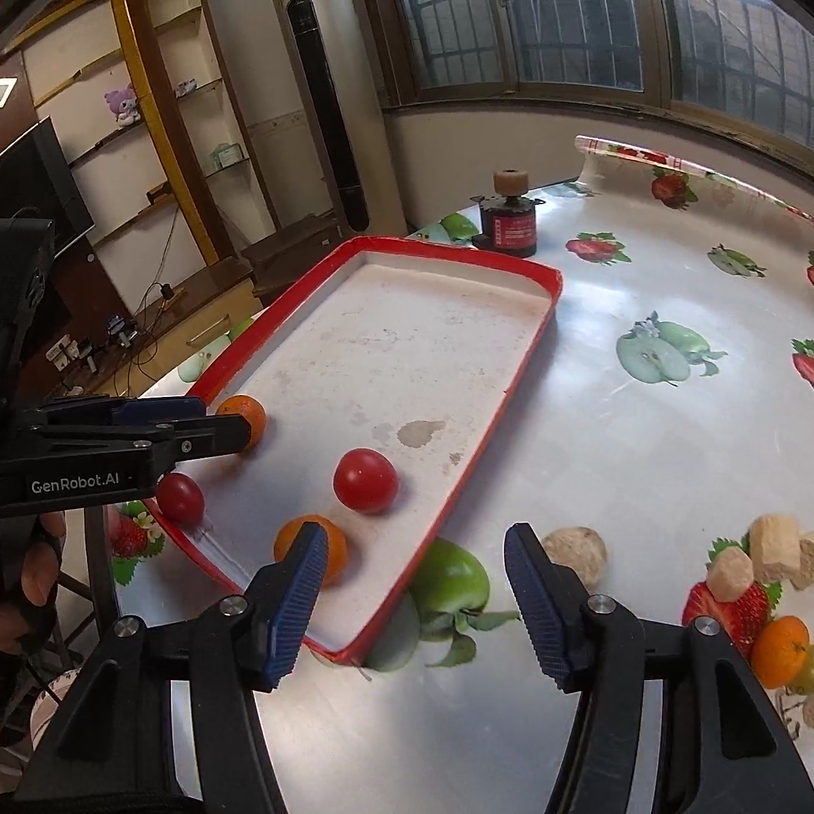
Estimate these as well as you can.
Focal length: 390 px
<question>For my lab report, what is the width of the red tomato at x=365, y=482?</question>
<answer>roughly 3.3 cm</answer>
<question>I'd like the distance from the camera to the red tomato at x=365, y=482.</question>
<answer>roughly 18.3 cm</answer>
